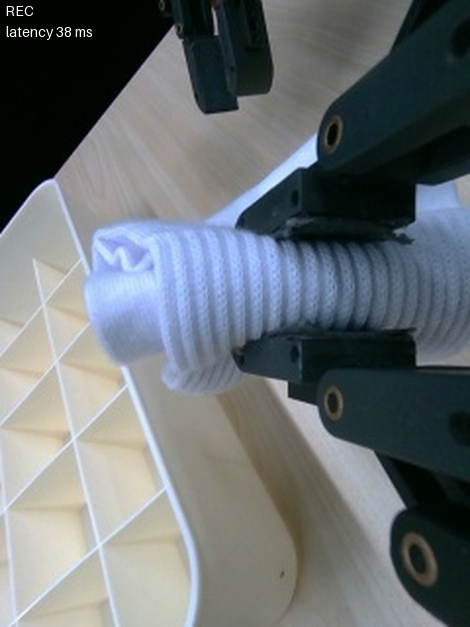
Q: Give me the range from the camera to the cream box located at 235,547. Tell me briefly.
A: Approximately 13.8 cm.
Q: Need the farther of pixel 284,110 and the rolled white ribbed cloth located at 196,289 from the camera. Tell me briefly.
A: Pixel 284,110, by depth.
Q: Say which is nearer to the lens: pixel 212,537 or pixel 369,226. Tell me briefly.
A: Going with pixel 369,226.
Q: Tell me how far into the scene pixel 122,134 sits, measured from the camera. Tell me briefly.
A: Around 44.2 cm.
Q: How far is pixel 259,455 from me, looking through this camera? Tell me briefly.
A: Roughly 20.7 cm.
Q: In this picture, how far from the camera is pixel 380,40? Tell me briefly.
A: Maybe 26.9 cm.
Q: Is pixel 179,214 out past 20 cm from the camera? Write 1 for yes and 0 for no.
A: 1
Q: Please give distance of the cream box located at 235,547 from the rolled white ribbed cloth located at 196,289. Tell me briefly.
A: The distance is about 10.0 cm.
